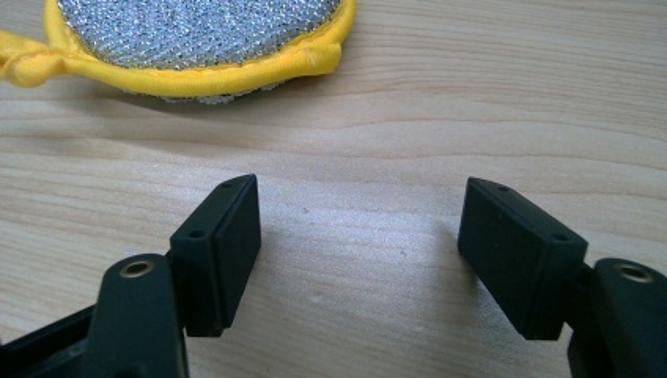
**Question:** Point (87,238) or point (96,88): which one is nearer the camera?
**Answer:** Point (87,238).

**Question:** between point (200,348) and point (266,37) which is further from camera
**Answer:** Point (266,37).

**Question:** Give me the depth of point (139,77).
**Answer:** 11.0 centimetres.

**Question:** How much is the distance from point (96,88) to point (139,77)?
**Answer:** 4.2 centimetres.

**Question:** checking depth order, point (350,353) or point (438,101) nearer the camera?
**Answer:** Point (350,353).

